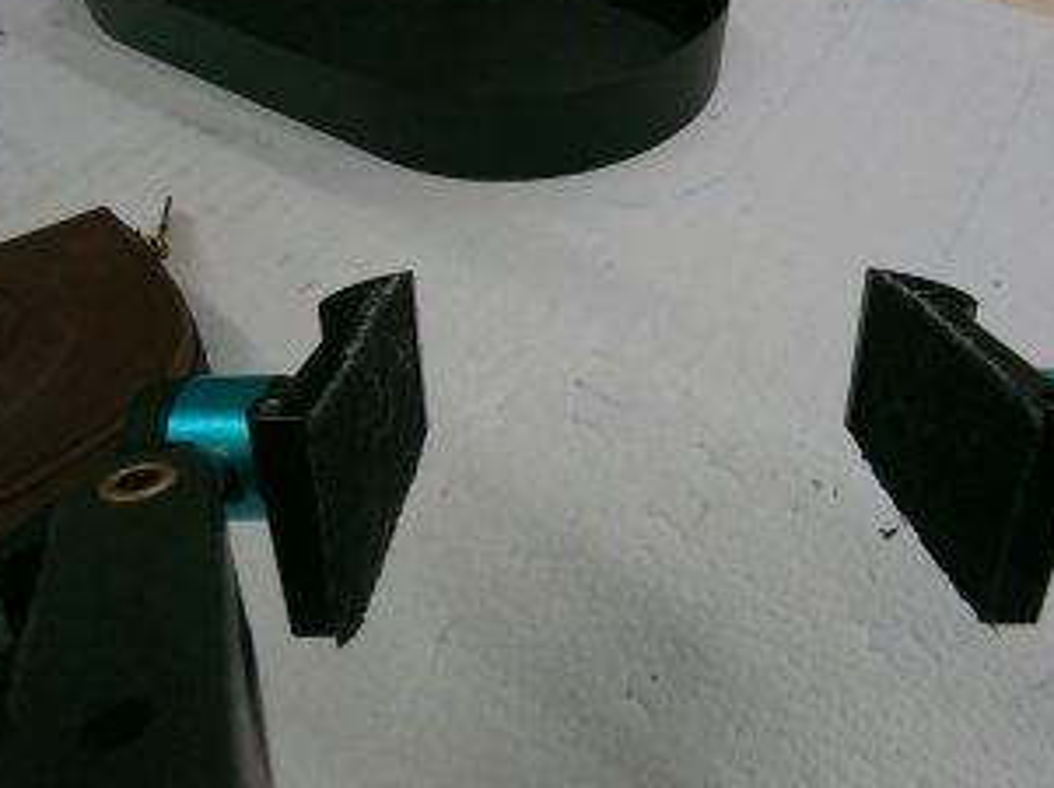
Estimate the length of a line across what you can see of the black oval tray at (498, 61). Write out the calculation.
True size ≈ 20.8 cm
Edge pixels: (166, 63), (719, 63)
Size in pixels = 719 - 166 = 553 px
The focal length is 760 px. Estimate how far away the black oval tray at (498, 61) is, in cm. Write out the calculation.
Depth = focal length * true size / size in pixels = 760 * 20.8 / 553 = 28.6 cm
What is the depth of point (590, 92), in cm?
22.4
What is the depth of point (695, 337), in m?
0.199
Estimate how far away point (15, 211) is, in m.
0.237
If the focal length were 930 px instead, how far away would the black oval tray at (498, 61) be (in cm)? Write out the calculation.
Depth = focal length * true size / size in pixels = 930 * 20.8 / 553 = 35.0 cm
